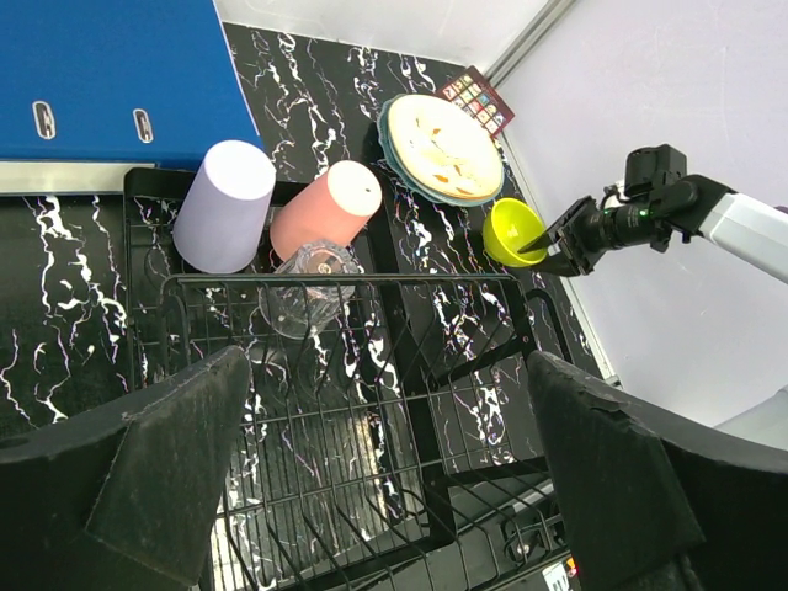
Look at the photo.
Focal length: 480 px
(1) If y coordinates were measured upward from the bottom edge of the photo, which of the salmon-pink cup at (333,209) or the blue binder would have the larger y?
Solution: The blue binder
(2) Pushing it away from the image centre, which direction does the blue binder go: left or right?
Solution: Left
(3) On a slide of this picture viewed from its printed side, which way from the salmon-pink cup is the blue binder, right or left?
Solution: Left
